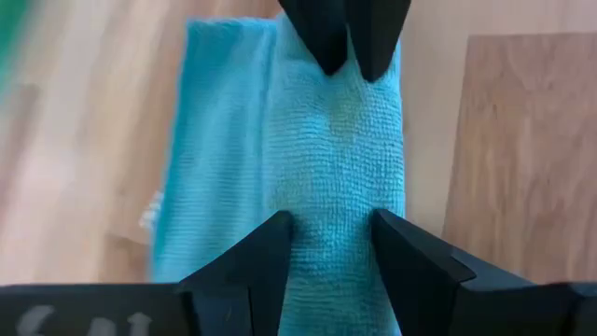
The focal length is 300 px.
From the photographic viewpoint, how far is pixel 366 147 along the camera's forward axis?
106 millimetres

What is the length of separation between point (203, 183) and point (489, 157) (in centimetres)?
11.8

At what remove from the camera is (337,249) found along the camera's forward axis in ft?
0.333

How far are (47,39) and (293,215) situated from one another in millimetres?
252

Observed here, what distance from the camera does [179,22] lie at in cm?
18.1

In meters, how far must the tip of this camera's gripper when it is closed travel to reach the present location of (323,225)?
0.007

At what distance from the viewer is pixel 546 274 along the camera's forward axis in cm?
10.0

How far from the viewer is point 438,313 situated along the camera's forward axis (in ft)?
0.207

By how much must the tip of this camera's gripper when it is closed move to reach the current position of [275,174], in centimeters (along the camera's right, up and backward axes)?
(-2.0, 1.8, -0.2)

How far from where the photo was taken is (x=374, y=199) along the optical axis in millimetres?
105

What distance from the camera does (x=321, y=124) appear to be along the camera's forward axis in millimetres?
110

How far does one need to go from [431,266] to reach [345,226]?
0.039 m

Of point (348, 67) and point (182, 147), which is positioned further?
point (182, 147)

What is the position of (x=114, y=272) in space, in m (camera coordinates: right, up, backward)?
(-0.103, -0.055, -0.165)

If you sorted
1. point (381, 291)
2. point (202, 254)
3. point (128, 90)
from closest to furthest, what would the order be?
point (381, 291)
point (202, 254)
point (128, 90)

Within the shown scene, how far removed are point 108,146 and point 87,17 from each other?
0.104 metres

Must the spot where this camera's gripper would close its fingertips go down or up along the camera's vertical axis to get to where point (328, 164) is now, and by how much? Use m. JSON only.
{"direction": "up", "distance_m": 0.021}

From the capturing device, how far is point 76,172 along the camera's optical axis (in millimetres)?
190

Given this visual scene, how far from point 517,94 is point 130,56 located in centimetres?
21.1

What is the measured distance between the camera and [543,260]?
0.332ft

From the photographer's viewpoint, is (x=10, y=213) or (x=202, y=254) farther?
(x=10, y=213)

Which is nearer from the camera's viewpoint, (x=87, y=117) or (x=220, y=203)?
(x=220, y=203)

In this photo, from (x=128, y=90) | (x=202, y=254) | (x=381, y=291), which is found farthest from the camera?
(x=128, y=90)

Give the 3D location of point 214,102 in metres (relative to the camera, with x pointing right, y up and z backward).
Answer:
(-0.042, 0.033, -0.145)

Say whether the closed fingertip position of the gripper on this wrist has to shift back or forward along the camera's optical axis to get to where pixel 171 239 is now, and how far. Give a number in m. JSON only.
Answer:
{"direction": "forward", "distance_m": 0.029}

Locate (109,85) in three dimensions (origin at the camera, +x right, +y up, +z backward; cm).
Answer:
(-12.4, 5.6, -19.3)

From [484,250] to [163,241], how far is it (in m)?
0.134
